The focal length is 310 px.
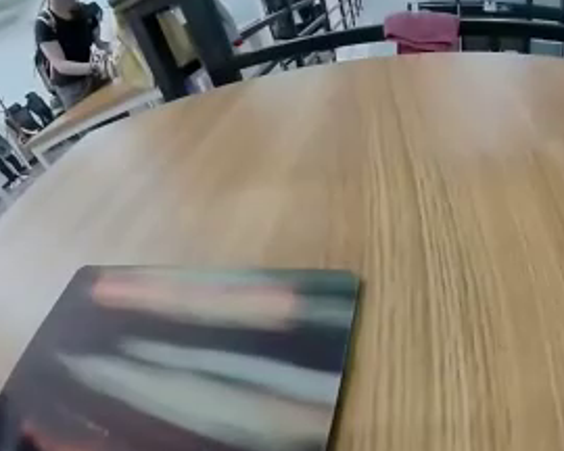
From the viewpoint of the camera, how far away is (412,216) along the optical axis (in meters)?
0.20

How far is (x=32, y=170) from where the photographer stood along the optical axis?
4319 mm

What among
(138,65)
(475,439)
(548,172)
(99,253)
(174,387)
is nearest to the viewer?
(475,439)

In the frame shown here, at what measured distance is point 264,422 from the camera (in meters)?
0.11

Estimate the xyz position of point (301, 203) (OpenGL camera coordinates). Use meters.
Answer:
(0.014, 0.016, -0.233)

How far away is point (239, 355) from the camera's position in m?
0.14

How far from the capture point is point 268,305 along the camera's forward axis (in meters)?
0.16

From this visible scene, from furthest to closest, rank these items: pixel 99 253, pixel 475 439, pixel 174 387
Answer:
1. pixel 99 253
2. pixel 174 387
3. pixel 475 439

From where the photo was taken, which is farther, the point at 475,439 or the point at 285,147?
the point at 285,147

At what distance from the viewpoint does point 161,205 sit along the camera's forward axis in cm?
29.0

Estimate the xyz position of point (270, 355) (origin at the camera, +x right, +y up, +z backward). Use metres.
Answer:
(-0.005, -0.061, -0.139)

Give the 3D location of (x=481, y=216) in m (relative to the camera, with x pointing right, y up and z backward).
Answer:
(0.123, 0.011, -0.181)

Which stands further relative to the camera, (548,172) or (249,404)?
(548,172)

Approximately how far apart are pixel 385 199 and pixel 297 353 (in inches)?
4.97

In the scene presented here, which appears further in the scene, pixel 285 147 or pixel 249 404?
pixel 285 147

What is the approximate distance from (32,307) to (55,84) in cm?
211.6

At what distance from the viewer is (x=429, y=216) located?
0.19 metres

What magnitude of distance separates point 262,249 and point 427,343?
0.380 ft

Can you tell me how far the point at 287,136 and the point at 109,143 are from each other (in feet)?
1.30

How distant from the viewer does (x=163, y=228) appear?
0.26 m

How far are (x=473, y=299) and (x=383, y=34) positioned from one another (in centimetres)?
59.2

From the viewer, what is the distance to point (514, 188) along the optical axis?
19.4cm

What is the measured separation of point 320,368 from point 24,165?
5987 mm
